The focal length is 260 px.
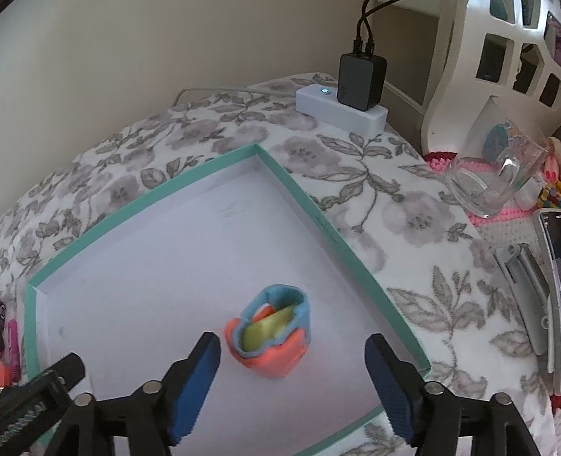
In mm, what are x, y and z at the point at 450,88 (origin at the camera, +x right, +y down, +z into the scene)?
(177, -160, 203)

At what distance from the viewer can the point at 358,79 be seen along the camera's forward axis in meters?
0.238

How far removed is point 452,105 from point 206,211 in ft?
0.943

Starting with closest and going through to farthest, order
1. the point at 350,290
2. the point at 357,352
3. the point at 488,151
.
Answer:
1. the point at 357,352
2. the point at 350,290
3. the point at 488,151

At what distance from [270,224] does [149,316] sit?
12.2 centimetres

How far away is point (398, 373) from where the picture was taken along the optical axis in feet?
0.234

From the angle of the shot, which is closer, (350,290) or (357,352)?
(357,352)

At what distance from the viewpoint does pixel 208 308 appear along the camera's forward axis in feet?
0.561

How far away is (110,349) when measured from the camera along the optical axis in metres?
0.156

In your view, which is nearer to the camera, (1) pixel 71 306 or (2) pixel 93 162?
(1) pixel 71 306

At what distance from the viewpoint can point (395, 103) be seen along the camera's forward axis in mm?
364

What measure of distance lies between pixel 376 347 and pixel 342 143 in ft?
0.777

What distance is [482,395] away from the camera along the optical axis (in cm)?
11.1

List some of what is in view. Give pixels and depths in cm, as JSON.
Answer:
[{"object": "tray", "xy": [353, 257], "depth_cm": 15.9}]

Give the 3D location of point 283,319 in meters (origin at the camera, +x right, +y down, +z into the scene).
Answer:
(0.001, 0.036, 0.097)

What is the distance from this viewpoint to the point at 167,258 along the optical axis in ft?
0.657

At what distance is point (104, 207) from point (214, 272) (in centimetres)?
18.5

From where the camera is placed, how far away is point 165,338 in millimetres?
159
